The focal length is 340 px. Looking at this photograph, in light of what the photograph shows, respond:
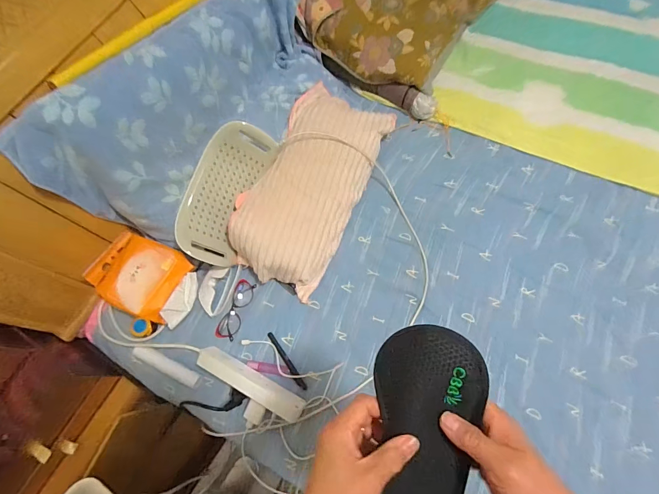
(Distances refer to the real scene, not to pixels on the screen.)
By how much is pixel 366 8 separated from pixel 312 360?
0.870 m

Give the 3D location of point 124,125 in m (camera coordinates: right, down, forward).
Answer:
(-0.384, -0.227, 0.644)

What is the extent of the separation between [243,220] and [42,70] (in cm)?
43.3

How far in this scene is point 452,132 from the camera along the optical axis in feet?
2.910

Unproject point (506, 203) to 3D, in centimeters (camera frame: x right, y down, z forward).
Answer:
(42.2, -10.3, 81.8)

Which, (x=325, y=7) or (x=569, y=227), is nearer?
(x=569, y=227)

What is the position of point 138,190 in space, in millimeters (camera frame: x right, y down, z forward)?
(-389, -115, 700)

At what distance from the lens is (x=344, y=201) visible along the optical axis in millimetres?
813

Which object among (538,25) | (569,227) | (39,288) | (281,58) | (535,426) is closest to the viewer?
(535,426)

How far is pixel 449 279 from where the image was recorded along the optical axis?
772 mm

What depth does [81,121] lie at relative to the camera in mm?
595

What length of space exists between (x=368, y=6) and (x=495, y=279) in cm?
74.4

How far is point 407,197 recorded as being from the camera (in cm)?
84.7

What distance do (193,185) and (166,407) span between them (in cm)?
56.5

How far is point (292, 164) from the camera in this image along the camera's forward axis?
0.800m

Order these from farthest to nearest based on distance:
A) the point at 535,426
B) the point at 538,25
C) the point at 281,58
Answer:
1. the point at 538,25
2. the point at 281,58
3. the point at 535,426

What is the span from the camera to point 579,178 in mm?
833

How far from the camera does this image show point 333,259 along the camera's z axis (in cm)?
80.6

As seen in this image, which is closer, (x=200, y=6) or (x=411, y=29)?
(x=200, y=6)

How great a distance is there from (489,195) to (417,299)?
0.314 metres

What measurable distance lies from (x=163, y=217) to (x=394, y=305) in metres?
0.541

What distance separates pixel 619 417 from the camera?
654 mm

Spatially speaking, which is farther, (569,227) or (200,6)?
(569,227)
